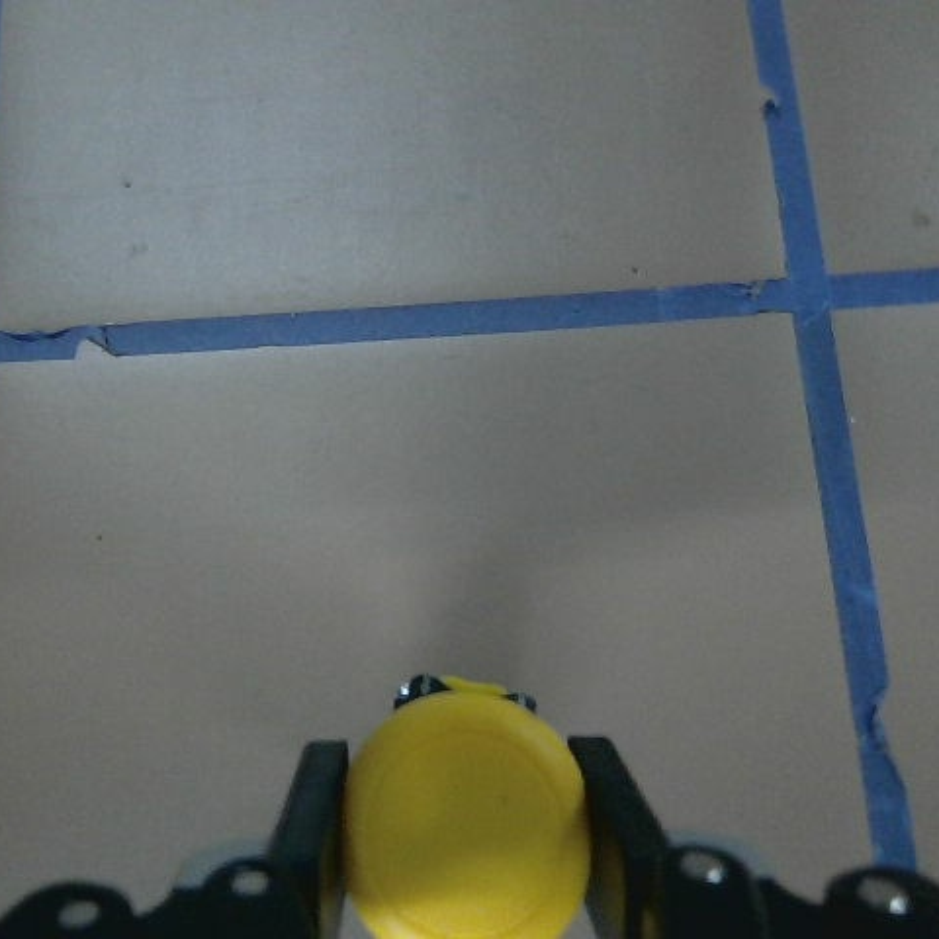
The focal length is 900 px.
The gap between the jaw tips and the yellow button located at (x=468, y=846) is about 0.02 meters.
